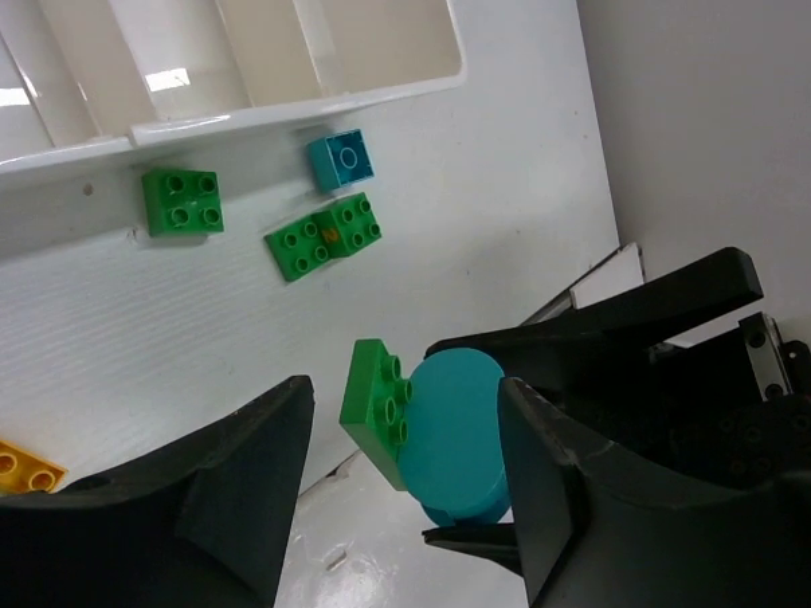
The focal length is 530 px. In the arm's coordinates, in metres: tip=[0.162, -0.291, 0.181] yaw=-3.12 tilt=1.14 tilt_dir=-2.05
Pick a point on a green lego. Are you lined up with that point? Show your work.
Green lego: pixel (377, 395)
Where the gripper would land if lowered straight down: (350, 382)
Gap right in the image ≈ 0.010 m
Gap up in the image ≈ -0.004 m
Image right, in the arm's axes = (cos(yaw), sin(yaw)) = (cos(-3.12), sin(-3.12)) = (-1.000, -0.022)
Image up, in the arm's axes = (-sin(yaw), cos(yaw)) = (0.022, -1.000)
Move = gap right × image right + gap up × image up = 0.010 × (-1.000, -0.022) + (-0.004) × (0.022, -1.000) = (-0.010, 0.004) m
New position = tip + move = (0.162, -0.291) + (-0.010, 0.004) = (0.152, -0.287) m
Distance to move = √((-0.010)² + 0.004²) = 0.011 m
Lined up (within 0.02 m)? 0.011 < 0.02, so yes
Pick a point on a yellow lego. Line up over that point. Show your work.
Yellow lego: pixel (24, 473)
Where the gripper would land if lowered straight down: (350, 382)
Gap right in the image ≈ -0.066 m
Gap up in the image ≈ -0.041 m
Image right, in the arm's axes = (cos(yaw), sin(yaw)) = (cos(-3.12), sin(-3.12)) = (-1.000, -0.022)
Image up, in the arm's axes = (-sin(yaw), cos(yaw)) = (0.022, -1.000)
Move = gap right × image right + gap up × image up = -0.066 × (-1.000, -0.022) + (-0.041) × (0.022, -1.000) = (0.065, 0.042) m
New position = tip + move = (0.162, -0.291) + (0.065, 0.042) = (0.227, -0.249) m
Distance to move = √(0.065² + 0.042²) = 0.077 m
Lined up before moving (within 0.02 m)? 0.077 ≥ 0.02, so no
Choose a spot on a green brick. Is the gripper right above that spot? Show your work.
Green brick: pixel (297, 247)
Where the gripper would land if lowered straight down: (350, 382)
Gap right in the image ≈ 0.069 m (measured parallel to the ground, though from here the point appears left of the landing spot)
Gap up in the image ≈ 0.073 m
Image right, in the arm's axes = (cos(yaw), sin(yaw)) = (cos(-3.12), sin(-3.12)) = (-1.000, -0.022)
Image up, in the arm's axes = (-sin(yaw), cos(yaw)) = (0.022, -1.000)
Move = gap right × image right + gap up × image up = 0.069 × (-1.000, -0.022) + 0.073 × (0.022, -1.000) = (-0.067, -0.075) m
New position = tip + move = (0.162, -0.291) + (-0.067, -0.075) = (0.095, -0.366) m
Distance to move = √((-0.067)² + (-0.075)²) = 0.101 m
Lined up (within 0.02 m)? 0.101 ≥ 0.02, so no
